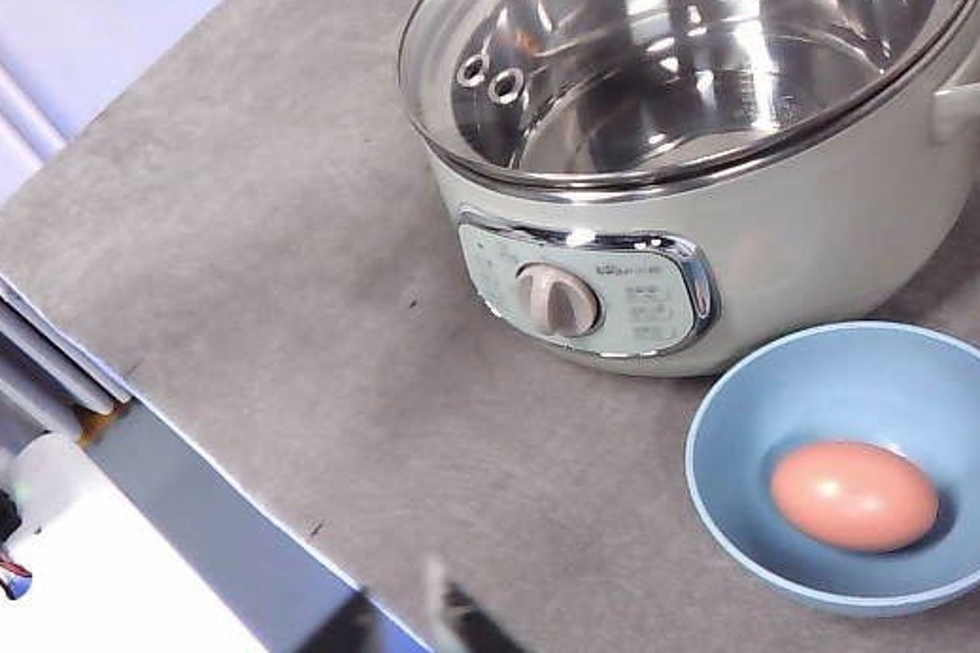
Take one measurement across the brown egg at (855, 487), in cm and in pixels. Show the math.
True span ≈ 4.2 cm
Edges: (843, 549), (864, 443)
Span in pixels = √((864 - 843)² + (549 - 443)²) = 108 px
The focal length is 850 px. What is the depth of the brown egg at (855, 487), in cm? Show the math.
Depth = focal length × true span / span in pixels = 850 × 4.2 / 108 = 33.1 cm
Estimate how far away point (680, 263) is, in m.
0.327
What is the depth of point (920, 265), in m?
0.374
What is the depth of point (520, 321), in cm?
39.2
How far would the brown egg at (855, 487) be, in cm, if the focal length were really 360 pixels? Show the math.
Depth = focal length × true span / span in pixels = 360 × 4.2 / 108 = 14.0 cm
